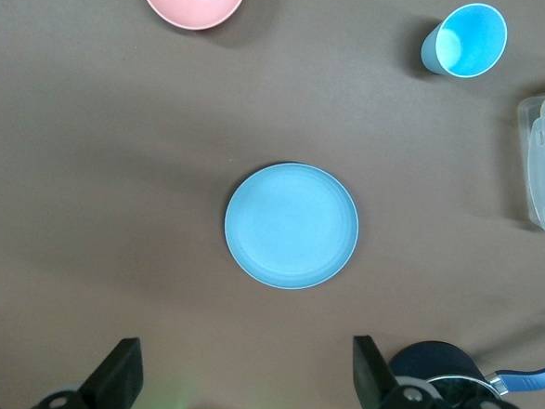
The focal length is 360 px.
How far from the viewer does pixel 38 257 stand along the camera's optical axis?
23.63 inches

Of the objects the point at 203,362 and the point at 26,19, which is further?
the point at 203,362

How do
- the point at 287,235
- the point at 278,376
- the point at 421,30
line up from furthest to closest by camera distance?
1. the point at 278,376
2. the point at 287,235
3. the point at 421,30

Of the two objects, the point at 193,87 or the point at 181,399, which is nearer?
the point at 193,87

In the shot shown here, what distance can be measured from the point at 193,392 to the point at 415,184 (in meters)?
0.538

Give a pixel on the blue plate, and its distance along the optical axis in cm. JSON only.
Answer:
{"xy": [291, 226], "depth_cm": 55.4}

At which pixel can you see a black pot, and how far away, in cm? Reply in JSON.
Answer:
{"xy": [434, 362], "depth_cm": 55.0}

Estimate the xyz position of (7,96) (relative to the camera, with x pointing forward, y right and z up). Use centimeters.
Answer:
(52.8, -39.0, 16.0)

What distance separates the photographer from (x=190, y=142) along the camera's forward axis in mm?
532

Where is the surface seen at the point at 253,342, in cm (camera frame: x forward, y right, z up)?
(62.1, -3.2, -24.1)

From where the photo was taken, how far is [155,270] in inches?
23.35

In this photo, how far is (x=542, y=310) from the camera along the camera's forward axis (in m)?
0.572

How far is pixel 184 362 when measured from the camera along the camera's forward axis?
0.642 m

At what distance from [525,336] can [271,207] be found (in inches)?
18.67

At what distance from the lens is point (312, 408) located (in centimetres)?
65.5

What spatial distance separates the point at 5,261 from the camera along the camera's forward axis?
60.6cm

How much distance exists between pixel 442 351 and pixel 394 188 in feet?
0.932

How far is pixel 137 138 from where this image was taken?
53.4cm

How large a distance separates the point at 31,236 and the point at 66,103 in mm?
233
